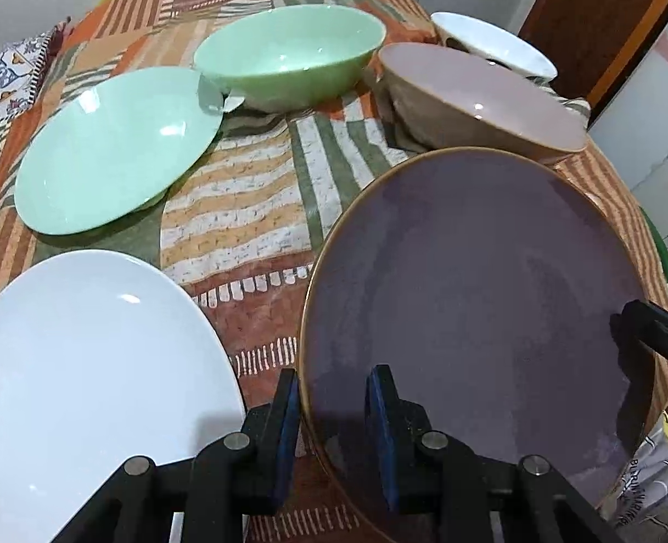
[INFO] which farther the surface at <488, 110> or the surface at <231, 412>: The surface at <488, 110>.
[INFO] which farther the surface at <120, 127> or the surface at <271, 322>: The surface at <120, 127>.
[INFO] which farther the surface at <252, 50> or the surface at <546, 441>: The surface at <252, 50>.
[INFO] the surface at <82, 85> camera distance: 10.3 inches.
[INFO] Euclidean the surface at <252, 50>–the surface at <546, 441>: 13.5 inches.
